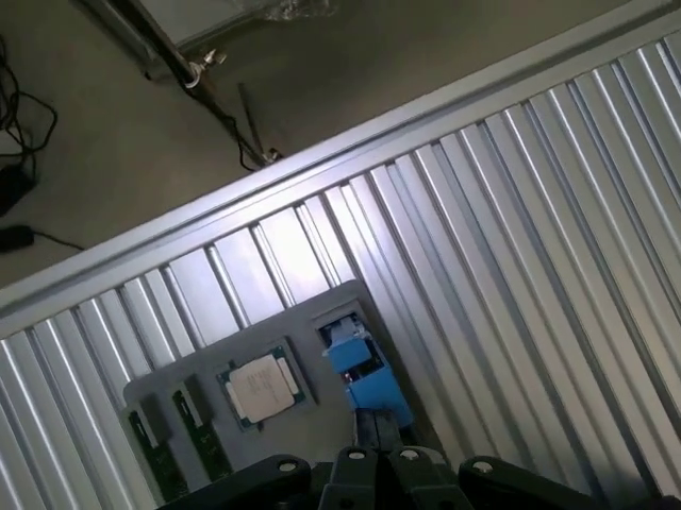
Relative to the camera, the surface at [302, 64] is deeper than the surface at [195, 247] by 33.5 inches.
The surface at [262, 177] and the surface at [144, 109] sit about 41.5 inches from each other.
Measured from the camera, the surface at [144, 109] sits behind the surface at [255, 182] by 33.7 inches.
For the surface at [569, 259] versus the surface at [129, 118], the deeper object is the surface at [129, 118].
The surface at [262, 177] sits 13.1 inches from the camera.
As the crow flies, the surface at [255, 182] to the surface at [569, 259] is 10.1 inches.
